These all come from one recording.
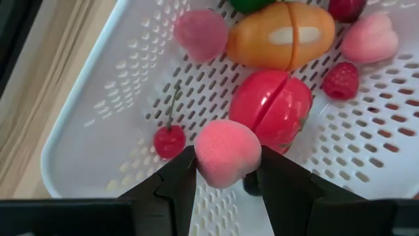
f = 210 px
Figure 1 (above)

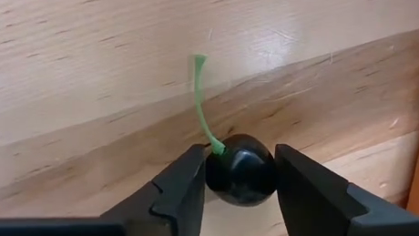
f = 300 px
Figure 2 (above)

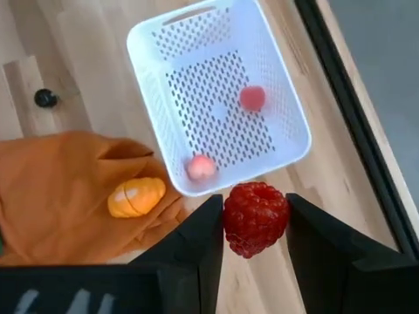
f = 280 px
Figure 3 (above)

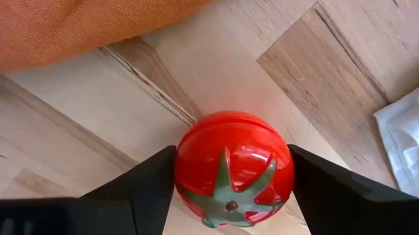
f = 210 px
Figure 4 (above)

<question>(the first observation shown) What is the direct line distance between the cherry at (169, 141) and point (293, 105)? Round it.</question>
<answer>Around 9 centimeters.</answer>
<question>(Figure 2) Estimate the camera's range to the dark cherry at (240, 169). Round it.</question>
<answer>10 centimeters from the camera.</answer>
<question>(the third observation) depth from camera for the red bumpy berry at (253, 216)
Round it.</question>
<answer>Approximately 9 centimeters.</answer>
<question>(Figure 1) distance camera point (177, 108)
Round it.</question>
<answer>It's about 17 centimeters away.</answer>
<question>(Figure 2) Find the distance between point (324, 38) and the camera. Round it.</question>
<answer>11 centimeters, roughly.</answer>
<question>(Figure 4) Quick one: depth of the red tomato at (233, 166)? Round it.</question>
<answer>8 centimeters.</answer>
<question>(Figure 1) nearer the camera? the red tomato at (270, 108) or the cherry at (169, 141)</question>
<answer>I'd say the red tomato.</answer>
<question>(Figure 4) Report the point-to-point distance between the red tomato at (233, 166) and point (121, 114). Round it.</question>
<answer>About 7 centimeters apart.</answer>
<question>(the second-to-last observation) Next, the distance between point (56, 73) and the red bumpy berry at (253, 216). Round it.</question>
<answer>About 40 centimeters, straight-line.</answer>
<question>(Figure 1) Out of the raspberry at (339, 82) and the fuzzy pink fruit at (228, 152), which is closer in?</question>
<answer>The fuzzy pink fruit sits closer.</answer>
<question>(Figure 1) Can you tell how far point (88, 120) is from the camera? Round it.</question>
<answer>About 10 centimeters.</answer>
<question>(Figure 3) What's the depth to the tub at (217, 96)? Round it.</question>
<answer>Maybe 38 centimeters.</answer>
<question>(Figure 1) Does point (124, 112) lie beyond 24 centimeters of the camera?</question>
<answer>No</answer>
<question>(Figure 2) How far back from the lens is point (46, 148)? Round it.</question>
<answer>10 centimeters or so.</answer>
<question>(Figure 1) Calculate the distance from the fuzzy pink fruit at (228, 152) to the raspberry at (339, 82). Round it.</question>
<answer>11 centimeters or so.</answer>
